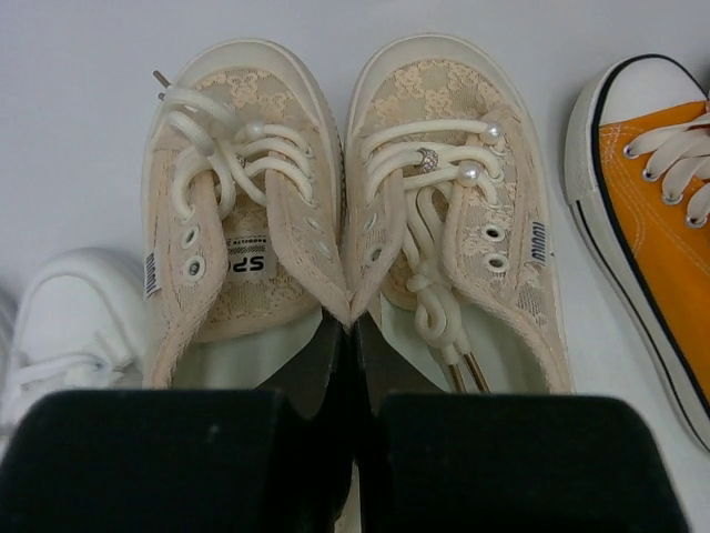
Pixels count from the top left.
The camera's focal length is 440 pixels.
* **3D distance between the point at (514, 333) and the cream-beige shoes at (433, 222):** 2.2 in.
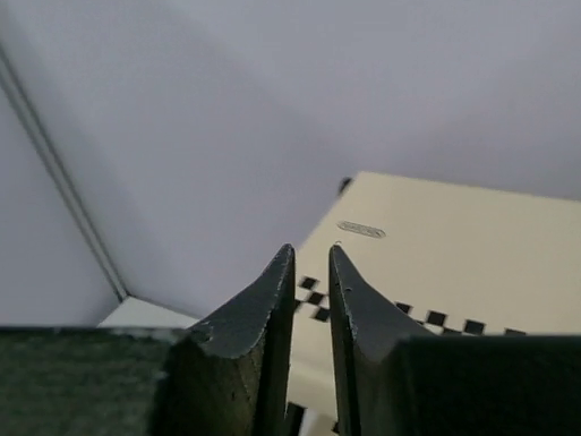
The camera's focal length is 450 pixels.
* **3D distance between the point at (513, 229) and the cream panel at (476, 250):** 1.8 in.
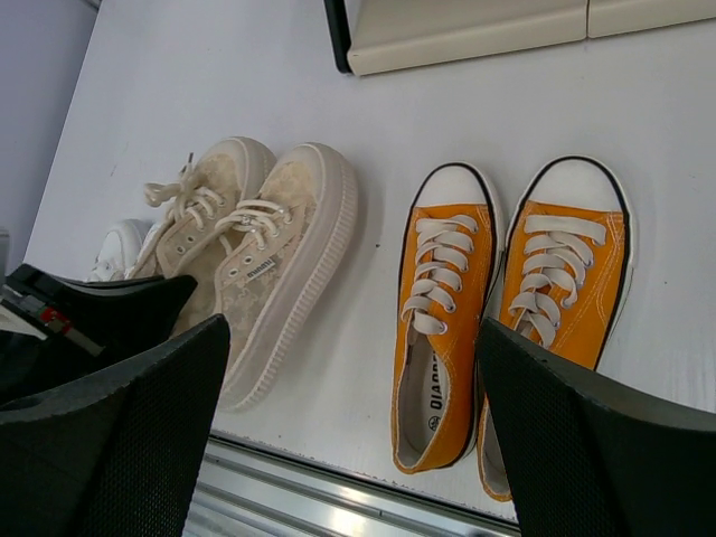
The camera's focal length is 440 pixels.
* **3D distance between the orange-yellow shoes at (448, 291) and the point at (95, 474):** 10.5 in.
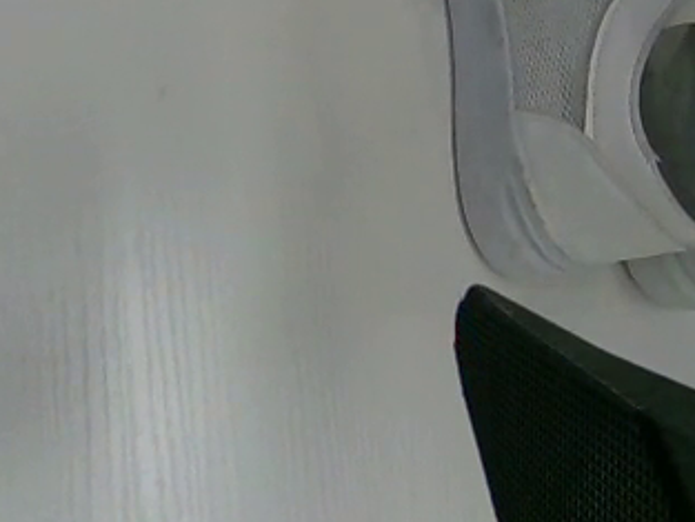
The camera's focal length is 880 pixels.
* **3D distance between the point at (645, 114) and the point at (596, 323):** 3.9 in.
